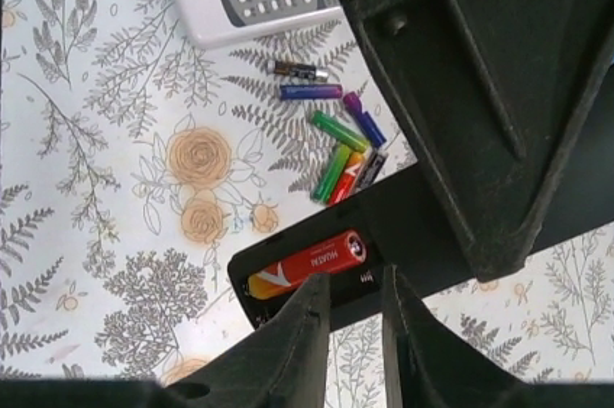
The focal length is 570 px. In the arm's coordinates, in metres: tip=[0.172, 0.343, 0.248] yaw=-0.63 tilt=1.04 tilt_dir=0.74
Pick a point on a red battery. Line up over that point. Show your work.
Red battery: at (342, 251)
Where the gripper would land: (240, 285)
Offset right in the picture ≈ 0.004 m
Offset up in the picture ≈ 0.010 m
Picture right, in the arm's axes = (cos(yaw), sin(yaw)) = (cos(-0.63), sin(-0.63)) = (0.808, -0.589)
Picture up, in the arm's axes = (-sin(yaw), cos(yaw)) = (0.589, 0.808)
Move = offset right × picture right + offset up × picture up = 0.004 × (0.808, -0.589) + 0.010 × (0.589, 0.808) = (0.009, 0.006) m
Target = tip + move = (0.172, 0.343) + (0.009, 0.006) = (0.181, 0.349) m
Distance to move = √(0.009² + 0.006²) = 0.011 m
Already lined up (within 0.02 m)? 0.011 < 0.02, so yes
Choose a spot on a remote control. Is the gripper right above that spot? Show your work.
Remote control: at (233, 0)
Where the gripper would land: (240, 285)
Offset right in the picture ≈ -0.014 m
Offset up in the picture ≈ 0.182 m
Picture right, in the arm's axes = (cos(yaw), sin(yaw)) = (cos(-0.63), sin(-0.63)) = (0.808, -0.589)
Picture up, in the arm's axes = (-sin(yaw), cos(yaw)) = (0.589, 0.808)
Move = offset right × picture right + offset up × picture up = -0.014 × (0.808, -0.589) + 0.182 × (0.589, 0.808) = (0.096, 0.155) m
Target = tip + move = (0.172, 0.343) + (0.096, 0.155) = (0.268, 0.498) m
Distance to move = √(0.096² + 0.155²) = 0.182 m
Lined up (within 0.02 m)? 0.182 ≥ 0.02, so no
